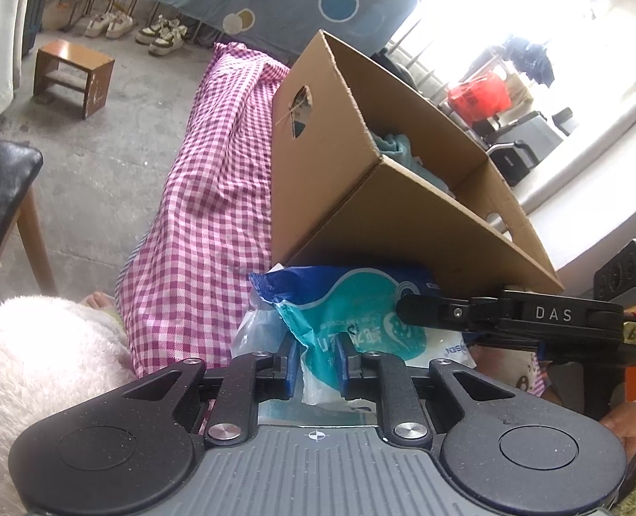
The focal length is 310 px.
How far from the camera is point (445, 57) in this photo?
1447 mm

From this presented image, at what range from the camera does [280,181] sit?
239 millimetres

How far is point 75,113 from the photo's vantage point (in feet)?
2.17

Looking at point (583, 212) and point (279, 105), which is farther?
point (583, 212)

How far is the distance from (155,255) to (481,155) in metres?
0.49

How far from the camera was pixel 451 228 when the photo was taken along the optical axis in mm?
181

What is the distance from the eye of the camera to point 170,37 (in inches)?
41.30

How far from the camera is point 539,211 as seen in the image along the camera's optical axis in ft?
3.19

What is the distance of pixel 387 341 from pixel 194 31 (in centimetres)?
171.3

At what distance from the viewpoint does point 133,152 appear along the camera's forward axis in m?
0.73

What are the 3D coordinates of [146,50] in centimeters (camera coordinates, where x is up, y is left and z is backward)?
(93.2, 76.2, -102.5)

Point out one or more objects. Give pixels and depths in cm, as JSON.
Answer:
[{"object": "pink checked cloth", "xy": [208, 225], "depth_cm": 19.9}]

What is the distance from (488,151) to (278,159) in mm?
1168

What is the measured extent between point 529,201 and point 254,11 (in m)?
1.49

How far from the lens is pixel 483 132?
1.39m

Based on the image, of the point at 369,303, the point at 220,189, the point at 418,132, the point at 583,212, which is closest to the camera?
the point at 369,303

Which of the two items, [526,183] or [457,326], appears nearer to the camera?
[457,326]

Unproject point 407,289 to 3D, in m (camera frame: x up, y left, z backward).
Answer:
(-0.019, -0.054, -0.186)
